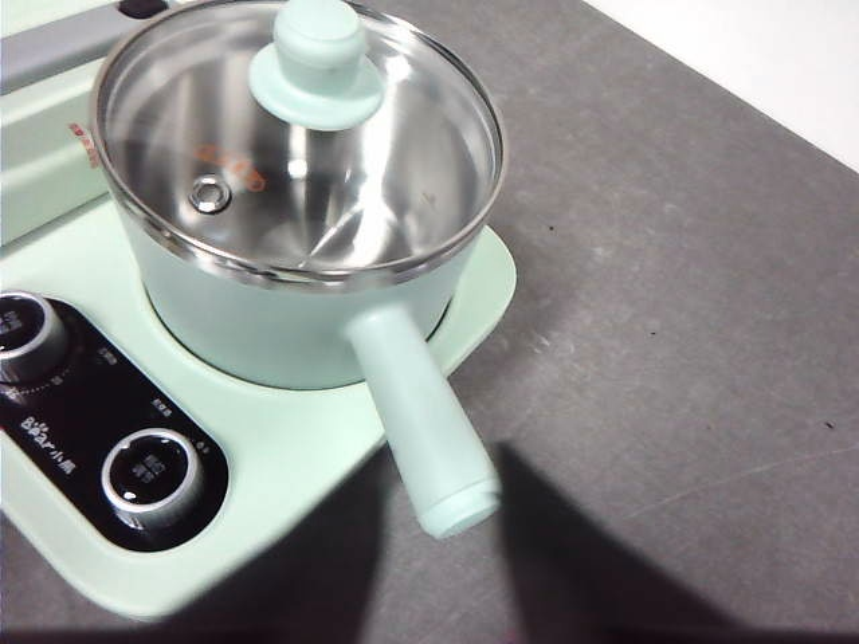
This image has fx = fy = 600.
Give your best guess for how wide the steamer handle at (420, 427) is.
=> 3 cm.
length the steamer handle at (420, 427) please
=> 8 cm.
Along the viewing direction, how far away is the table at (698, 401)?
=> 39 cm.
